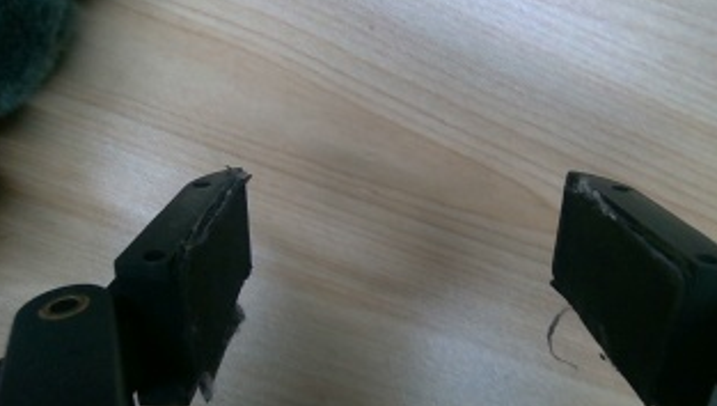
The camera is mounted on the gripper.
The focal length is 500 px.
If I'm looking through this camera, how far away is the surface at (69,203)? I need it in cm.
12.5 cm
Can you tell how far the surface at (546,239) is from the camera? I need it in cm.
13.3 cm
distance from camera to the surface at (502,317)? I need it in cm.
13.5 cm
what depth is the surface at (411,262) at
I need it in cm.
13.2 cm
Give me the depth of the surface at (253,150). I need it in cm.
12.6 cm
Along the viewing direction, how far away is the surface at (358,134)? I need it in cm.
12.7 cm
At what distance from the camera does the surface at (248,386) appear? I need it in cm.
13.4 cm
